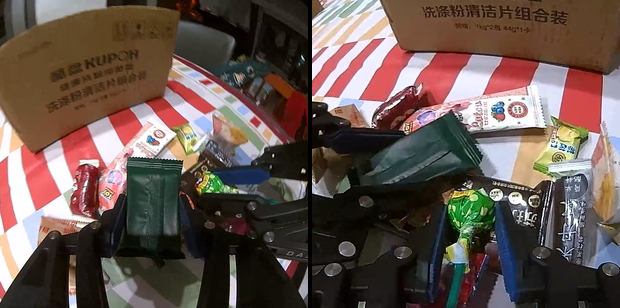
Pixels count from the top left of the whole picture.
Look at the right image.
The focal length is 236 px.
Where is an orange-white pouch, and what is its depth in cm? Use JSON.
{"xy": [612, 182], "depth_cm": 9.4}
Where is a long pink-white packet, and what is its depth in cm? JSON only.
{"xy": [498, 110], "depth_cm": 16.9}
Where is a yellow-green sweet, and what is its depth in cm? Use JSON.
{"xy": [562, 145], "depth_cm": 14.8}
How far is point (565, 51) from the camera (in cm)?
18.7
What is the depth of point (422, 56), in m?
0.251
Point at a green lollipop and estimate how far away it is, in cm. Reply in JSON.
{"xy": [469, 214], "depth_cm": 10.9}
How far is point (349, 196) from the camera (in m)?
0.099
